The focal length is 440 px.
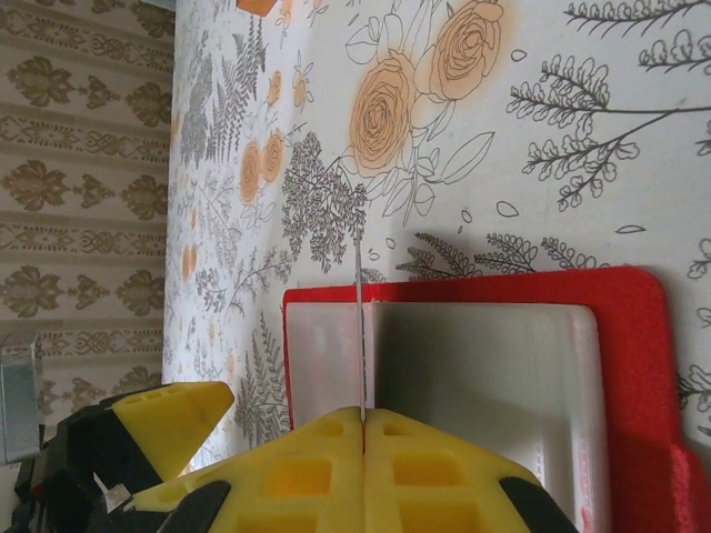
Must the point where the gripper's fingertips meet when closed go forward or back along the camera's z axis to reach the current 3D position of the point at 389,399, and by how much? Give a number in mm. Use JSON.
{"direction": "forward", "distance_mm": 36}

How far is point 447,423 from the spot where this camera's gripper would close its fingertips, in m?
0.026

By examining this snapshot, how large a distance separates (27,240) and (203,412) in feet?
1.571

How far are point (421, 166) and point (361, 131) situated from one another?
0.041 metres

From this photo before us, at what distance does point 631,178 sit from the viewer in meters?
0.080

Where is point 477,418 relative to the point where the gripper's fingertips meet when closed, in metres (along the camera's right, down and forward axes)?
(0.026, -0.001, 0.006)

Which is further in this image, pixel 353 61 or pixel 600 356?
pixel 353 61

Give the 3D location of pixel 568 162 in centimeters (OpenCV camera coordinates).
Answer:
(4.4, -2.2, 9.1)

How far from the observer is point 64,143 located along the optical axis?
591mm

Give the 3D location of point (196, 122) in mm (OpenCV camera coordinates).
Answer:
(-165, -146, 439)

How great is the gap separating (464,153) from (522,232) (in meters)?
0.029

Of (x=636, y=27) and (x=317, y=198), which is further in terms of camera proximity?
(x=317, y=198)

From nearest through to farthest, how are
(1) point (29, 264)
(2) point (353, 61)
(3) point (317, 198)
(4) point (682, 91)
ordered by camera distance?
(4) point (682, 91) → (2) point (353, 61) → (3) point (317, 198) → (1) point (29, 264)

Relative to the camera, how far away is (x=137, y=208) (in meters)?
0.635

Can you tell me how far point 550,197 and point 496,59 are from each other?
0.040 meters

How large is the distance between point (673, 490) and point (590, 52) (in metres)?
0.082

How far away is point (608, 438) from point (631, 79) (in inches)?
2.62

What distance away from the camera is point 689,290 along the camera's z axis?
0.071 metres

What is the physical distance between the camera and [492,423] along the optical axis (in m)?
0.095

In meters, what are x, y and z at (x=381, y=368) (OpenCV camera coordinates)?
(0.007, 0.031, 0.133)

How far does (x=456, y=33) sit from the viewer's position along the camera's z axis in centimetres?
12.1

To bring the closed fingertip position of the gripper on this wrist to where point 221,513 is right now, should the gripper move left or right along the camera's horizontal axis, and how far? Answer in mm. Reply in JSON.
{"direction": "left", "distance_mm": 19}

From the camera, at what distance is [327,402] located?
0.153 m

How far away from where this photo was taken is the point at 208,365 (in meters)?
0.355

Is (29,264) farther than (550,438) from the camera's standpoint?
Yes

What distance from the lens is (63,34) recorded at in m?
0.594

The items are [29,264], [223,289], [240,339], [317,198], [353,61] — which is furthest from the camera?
[29,264]
